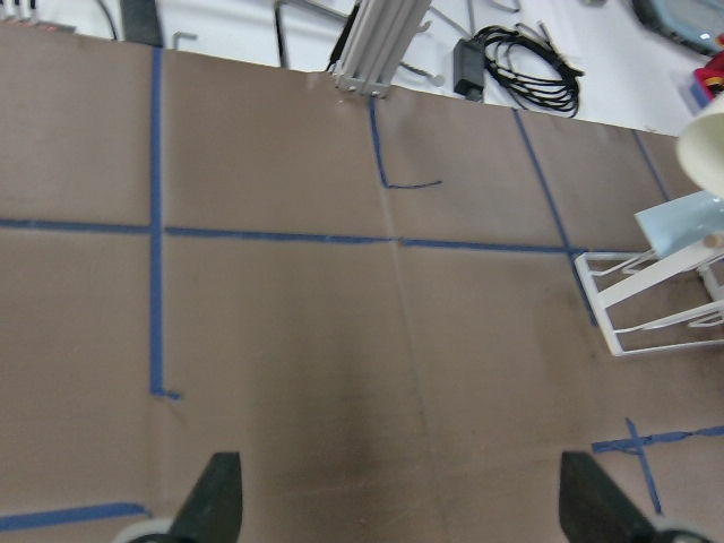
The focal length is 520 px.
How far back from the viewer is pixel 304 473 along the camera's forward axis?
437 millimetres

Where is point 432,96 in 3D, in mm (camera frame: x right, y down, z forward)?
(91, -238, 706)

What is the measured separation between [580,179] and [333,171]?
0.376 metres

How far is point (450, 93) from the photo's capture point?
846 mm

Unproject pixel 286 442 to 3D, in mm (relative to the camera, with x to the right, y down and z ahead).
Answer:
(-66, 143, 442)

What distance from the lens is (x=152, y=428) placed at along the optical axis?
1.347 feet

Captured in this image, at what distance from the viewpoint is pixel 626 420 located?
0.582 m

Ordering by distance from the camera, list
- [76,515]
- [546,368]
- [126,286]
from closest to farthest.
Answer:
[76,515], [126,286], [546,368]

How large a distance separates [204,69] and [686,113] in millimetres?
1007

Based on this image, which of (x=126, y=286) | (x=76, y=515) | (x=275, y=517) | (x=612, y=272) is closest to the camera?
(x=76, y=515)

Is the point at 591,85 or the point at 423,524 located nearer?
the point at 423,524

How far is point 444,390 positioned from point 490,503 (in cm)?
10.9

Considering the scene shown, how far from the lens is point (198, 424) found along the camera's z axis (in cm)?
42.3

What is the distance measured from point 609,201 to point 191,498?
751 mm

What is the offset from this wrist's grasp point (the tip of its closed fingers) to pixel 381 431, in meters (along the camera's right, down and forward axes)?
(0.003, 0.086, 0.315)

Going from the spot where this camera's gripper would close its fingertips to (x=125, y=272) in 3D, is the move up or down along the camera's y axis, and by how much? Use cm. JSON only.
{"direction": "up", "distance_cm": 5.9}

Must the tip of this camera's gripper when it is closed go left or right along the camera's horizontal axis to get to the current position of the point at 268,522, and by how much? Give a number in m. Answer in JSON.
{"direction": "left", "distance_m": 0.088}

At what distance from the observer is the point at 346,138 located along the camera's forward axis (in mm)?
617

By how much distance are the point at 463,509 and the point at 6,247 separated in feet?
1.480

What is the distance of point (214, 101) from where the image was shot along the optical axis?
571mm

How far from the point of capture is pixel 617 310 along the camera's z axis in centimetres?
65.2

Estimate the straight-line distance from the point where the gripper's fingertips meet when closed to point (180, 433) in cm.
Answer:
30.9

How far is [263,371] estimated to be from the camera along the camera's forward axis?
461mm

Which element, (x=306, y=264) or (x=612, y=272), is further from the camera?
(x=612, y=272)

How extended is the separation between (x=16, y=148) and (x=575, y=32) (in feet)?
3.437

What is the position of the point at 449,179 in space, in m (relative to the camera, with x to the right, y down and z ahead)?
(0.105, -0.117, 0.649)

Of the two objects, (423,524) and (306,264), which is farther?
(306,264)
